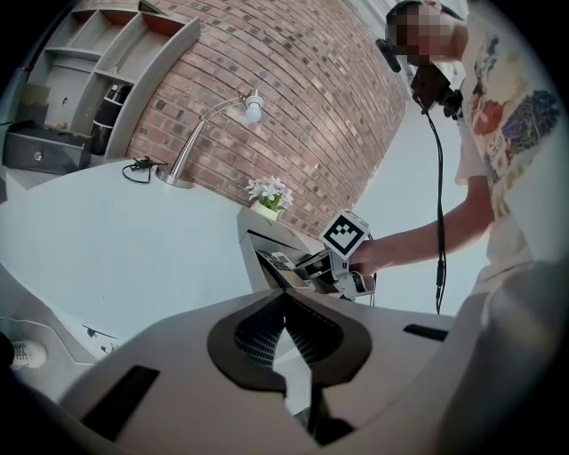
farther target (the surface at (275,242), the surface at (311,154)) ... surface at (311,154)
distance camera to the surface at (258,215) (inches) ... 18.8
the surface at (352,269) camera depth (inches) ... 9.3
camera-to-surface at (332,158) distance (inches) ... 29.6
